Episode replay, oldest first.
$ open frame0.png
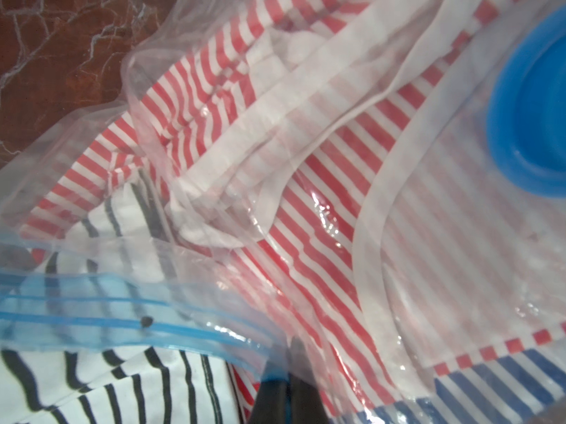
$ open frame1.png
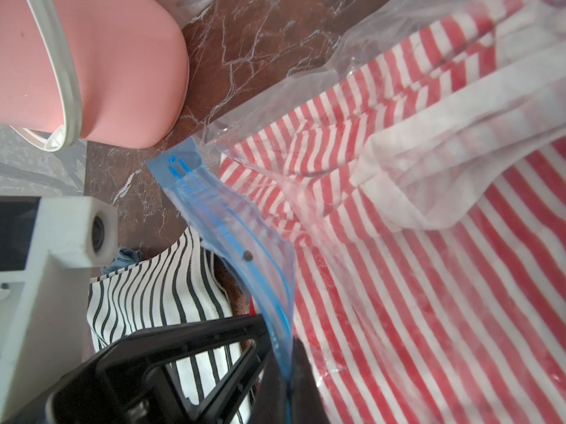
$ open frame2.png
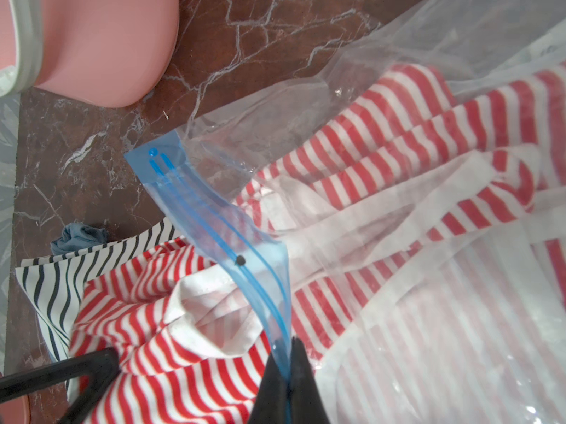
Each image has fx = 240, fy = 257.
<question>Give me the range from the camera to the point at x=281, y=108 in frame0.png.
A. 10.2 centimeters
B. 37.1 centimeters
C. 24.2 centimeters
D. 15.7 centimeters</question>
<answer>A</answer>
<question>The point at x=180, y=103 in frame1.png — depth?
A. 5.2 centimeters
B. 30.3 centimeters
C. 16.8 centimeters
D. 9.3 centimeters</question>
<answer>B</answer>
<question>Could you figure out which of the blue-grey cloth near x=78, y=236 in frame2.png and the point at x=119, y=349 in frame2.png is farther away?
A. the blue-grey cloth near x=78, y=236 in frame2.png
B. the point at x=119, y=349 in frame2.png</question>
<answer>A</answer>
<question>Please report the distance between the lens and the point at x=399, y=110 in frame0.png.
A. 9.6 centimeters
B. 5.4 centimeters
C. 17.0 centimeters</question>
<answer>A</answer>
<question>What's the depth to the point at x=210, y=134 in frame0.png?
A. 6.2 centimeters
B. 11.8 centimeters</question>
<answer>B</answer>
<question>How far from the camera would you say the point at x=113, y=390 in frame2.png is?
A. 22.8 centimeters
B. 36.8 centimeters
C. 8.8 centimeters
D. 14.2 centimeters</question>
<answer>D</answer>
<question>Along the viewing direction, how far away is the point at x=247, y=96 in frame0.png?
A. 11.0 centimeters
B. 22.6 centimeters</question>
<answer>A</answer>
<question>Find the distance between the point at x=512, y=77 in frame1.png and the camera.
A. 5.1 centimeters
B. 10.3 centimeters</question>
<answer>B</answer>
